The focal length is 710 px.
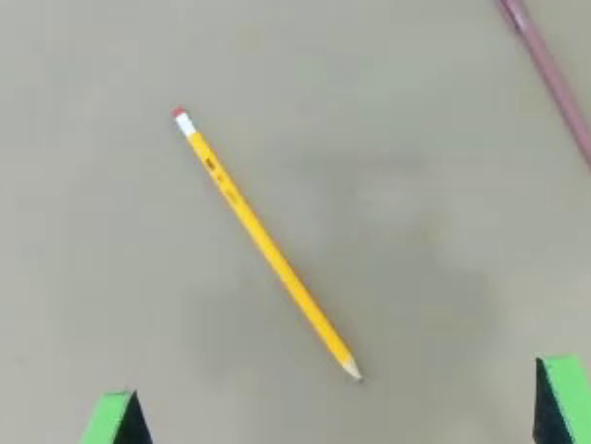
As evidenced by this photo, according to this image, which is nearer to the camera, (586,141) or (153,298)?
(586,141)

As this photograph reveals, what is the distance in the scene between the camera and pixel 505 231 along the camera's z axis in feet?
1.253

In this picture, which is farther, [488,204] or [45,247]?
[45,247]

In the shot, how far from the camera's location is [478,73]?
384 millimetres

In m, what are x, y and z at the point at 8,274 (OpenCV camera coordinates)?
(-0.178, 0.034, 0.417)

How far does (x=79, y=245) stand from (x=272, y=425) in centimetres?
15.5

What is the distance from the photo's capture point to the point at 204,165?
0.395 metres

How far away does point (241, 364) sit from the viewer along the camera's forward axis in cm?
39.9

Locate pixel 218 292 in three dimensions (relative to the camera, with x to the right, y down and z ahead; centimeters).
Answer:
(-4.4, 4.0, 40.1)

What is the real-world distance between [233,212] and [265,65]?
8.5cm

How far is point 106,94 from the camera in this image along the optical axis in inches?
16.12

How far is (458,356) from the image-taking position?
0.385 meters

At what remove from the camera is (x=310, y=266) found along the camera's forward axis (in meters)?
0.395

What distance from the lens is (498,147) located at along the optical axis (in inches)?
15.06

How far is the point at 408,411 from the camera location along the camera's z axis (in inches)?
15.27

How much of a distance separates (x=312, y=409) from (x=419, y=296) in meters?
0.089

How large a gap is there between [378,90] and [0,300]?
26.3 centimetres

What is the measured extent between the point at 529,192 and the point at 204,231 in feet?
0.605

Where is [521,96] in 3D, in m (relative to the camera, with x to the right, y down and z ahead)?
(0.127, -0.070, 0.381)

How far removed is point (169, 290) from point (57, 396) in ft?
0.330
